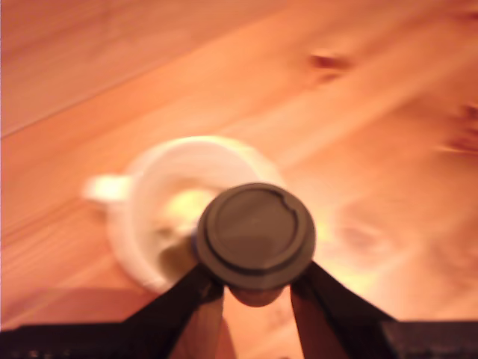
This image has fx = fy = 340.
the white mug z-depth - 17cm
